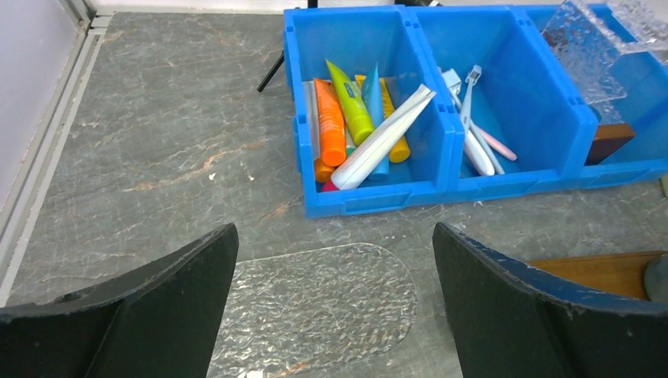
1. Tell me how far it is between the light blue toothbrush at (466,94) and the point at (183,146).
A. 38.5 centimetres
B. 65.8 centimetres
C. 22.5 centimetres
A
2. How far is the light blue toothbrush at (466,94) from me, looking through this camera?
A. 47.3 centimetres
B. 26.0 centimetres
A
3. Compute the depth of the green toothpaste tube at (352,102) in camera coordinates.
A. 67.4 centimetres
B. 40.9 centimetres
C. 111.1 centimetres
B
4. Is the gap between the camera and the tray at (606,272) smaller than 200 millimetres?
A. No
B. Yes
A
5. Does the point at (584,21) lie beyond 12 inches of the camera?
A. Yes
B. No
A
